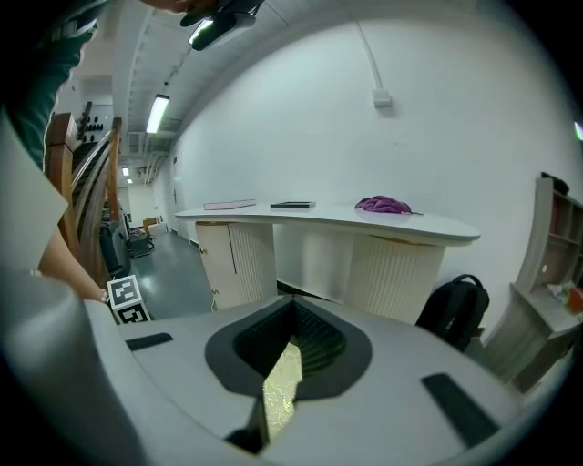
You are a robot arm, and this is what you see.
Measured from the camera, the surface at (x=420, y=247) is twenty-three centimetres away.
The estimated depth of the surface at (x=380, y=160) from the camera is fifty-six centimetres.
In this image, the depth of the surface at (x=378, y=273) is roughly thirty centimetres.
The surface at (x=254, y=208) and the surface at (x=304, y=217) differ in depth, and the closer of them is the surface at (x=304, y=217).
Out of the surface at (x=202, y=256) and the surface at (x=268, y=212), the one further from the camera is the surface at (x=202, y=256).
